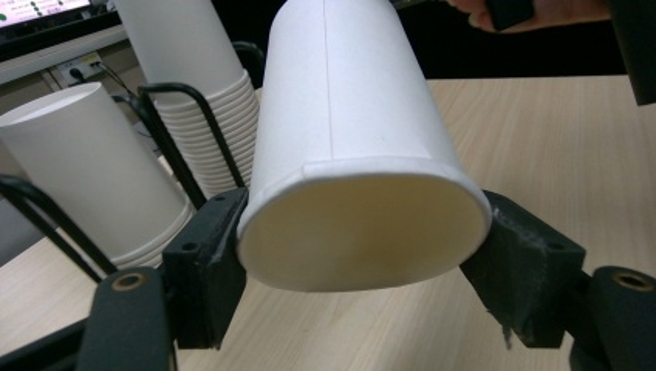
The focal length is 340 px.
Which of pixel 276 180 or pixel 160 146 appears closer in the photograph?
pixel 276 180

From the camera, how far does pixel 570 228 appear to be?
215 mm

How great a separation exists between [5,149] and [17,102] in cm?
17.3

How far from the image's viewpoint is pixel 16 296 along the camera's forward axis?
280mm

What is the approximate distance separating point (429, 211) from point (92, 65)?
1687mm

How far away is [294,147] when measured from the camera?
2.50 inches

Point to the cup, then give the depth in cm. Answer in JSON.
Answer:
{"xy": [364, 155], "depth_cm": 5.8}

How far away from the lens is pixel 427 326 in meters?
0.183

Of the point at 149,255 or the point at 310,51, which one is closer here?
the point at 310,51

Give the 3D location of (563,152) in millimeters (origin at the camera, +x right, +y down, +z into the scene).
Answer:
(196, -28, 277)

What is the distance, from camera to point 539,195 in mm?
244

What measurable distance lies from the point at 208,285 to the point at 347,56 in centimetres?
5.8

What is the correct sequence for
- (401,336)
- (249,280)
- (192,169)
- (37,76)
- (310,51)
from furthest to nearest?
(37,76)
(192,169)
(249,280)
(401,336)
(310,51)

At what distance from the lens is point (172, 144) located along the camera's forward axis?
211 mm

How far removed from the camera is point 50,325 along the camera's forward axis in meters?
0.245

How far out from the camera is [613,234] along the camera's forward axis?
0.674 ft

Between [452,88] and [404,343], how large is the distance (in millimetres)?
341

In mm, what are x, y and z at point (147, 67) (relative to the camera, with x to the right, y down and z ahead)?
(-123, -81, 226)
